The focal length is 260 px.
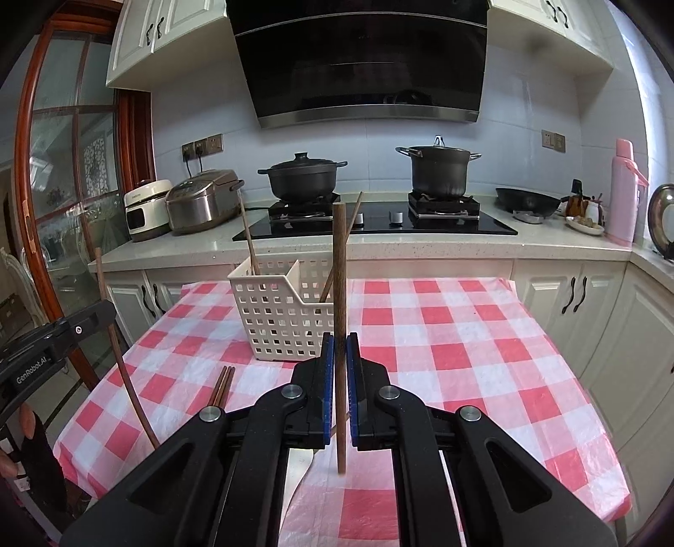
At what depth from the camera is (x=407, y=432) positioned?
0.056 m

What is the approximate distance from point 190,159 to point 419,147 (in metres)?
1.102

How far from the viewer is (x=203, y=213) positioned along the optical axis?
2.743ft

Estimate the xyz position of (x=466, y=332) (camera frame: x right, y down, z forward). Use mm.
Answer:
(220, 93, 405)

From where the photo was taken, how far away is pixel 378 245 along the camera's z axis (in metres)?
0.571

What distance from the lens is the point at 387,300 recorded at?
52.5cm

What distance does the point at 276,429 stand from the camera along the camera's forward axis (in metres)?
0.059

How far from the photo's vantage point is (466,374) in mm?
319

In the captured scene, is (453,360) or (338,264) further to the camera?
(453,360)

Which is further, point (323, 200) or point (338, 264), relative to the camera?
point (323, 200)

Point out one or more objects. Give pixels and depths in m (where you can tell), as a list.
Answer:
- pan (529,200): 0.792 m
- pink flask (624,194)
- stove (375,223): 0.705 m
- basket (282,320): 0.341 m

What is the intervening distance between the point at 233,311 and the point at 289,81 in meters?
0.842

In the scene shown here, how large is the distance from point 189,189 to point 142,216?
0.294 meters

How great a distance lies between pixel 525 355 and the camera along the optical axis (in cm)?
32.5

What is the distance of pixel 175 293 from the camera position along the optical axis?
0.732 metres

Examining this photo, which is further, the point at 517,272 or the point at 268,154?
the point at 268,154

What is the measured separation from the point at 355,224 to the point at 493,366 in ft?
1.601

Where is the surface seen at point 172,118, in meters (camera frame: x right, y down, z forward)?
(-0.896, -0.859, 0.988)
